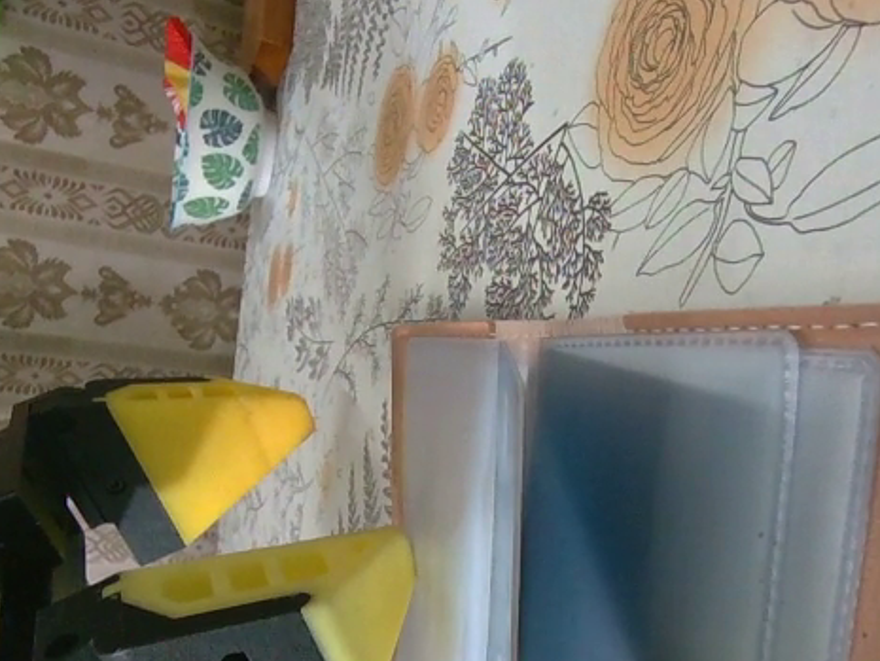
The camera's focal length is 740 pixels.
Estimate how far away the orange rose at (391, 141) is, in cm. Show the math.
Physical size ≈ 3.7 cm
Edges: (382, 184), (407, 67)
Apparent size = sqrt((407 - 382)^2 + (184 - 67)^2) = 120 px
Depth = focal length * physical size / apparent size = 740 * 3.7 / 120 = 22.8 cm
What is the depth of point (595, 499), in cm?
11.6
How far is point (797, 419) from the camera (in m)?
0.079
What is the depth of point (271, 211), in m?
0.464
